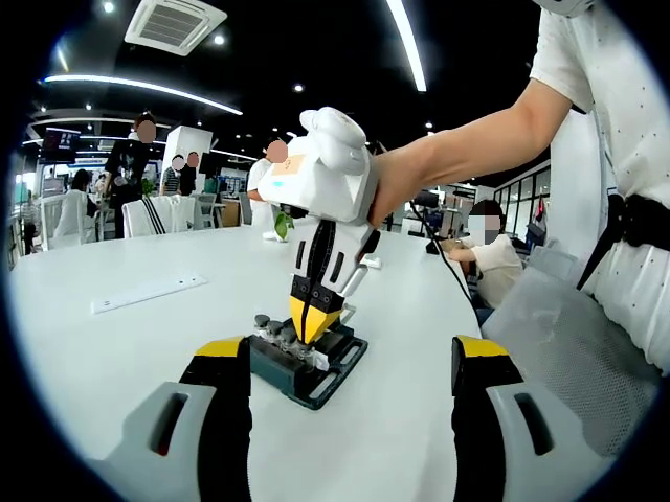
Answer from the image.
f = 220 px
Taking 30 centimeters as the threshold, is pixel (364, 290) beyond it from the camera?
Yes.

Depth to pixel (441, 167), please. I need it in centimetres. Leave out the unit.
18.4

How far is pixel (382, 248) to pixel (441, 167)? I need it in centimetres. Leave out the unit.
96.9

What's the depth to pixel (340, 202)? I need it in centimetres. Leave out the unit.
14.9

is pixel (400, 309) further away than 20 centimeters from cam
Yes.

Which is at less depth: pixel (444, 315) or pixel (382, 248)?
pixel (444, 315)

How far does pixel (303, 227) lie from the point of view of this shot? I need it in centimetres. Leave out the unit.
21.1

